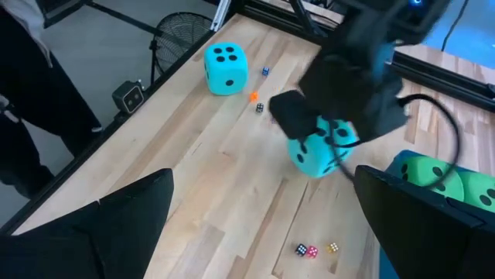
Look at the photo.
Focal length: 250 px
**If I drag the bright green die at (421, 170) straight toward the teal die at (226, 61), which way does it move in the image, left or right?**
Left.

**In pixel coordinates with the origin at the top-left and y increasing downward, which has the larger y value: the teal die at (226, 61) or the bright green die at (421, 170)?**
The bright green die.

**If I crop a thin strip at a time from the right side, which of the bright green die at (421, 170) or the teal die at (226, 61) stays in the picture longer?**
The teal die.

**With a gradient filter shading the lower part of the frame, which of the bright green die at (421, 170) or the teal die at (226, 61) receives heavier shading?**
The bright green die.

